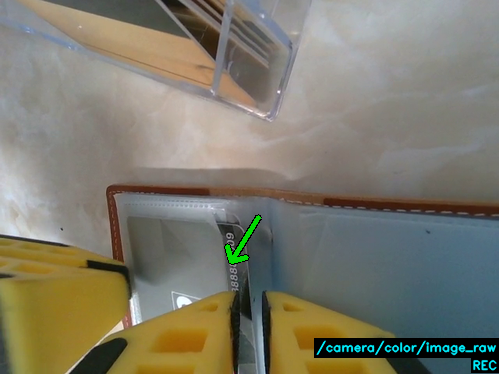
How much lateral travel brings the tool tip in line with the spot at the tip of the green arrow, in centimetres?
0.6 centimetres to the left

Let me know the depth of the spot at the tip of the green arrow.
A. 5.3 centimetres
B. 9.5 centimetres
B. 9.5 centimetres

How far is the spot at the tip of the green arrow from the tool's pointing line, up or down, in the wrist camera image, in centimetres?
1.1 centimetres up

